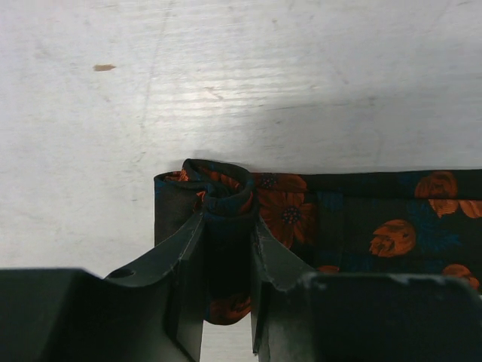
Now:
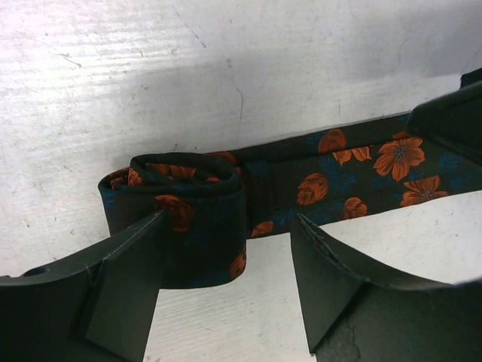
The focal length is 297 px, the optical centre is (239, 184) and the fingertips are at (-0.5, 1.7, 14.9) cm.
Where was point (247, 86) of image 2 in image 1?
[390, 127]
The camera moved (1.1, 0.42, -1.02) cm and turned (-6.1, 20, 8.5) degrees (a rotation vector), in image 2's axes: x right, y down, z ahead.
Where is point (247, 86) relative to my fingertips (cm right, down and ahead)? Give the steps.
Same point in image 1: (390, 127)
Lens distortion: small
Corrected for the turn = (390, 127) rotated by (6.1, -20, -8.5) degrees = (267, 88)
Shift in x = 267 - 247 = 20 px
Pixels from centre = 267 - 239 = 28 px
Depth = (focal length × move right - pixels from centre × move ahead) / shift = (297 × 1.1 - 28 × (-1.02)) / 20 = (326.7 - (-28.56)) / 20 = 355.26 / 20 = 17.8 cm
Right of the camera = (x - centre x) × depth / focal length = (247 - 239) × 17.8 / 297 = 0.5 cm
Down from the camera = (y - centre y) × depth / focal length = (86 - 184) × 17.8 / 297 = -5.9 cm
From the fingertips = (right, down, depth) - fingertips = (0.5, -5.9, 17.8) - (-0.5, 1.7, 14.9) = (1.0, -7.6, 2.9) cm
Is that point where the fingertips would close? no
